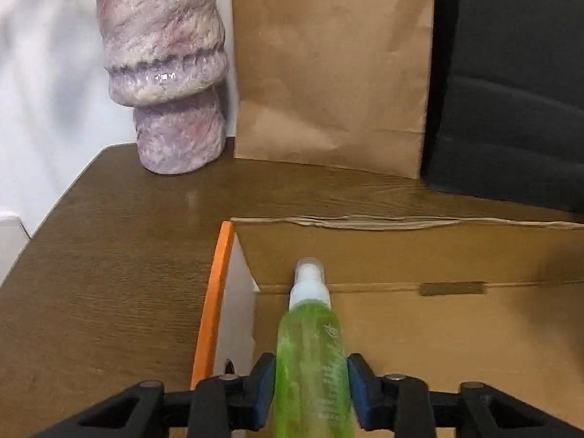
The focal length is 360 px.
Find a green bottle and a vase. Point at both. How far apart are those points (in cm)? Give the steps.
Green bottle: pixel (313, 424), depth ≈ 11.4 cm
Vase: pixel (160, 26), depth ≈ 24.0 cm
Offset in the image plane ≈ 29.9 cm
Depth offset = 24.0 - 11.4 = 12.6 cm
Total distance = sqrt(offset in the image plane^2 + depth offset^2) = sqrt(29.9^2 + 12.6^2) = 32.4 cm
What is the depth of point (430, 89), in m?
0.317
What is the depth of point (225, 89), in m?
0.370
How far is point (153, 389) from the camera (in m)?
0.091
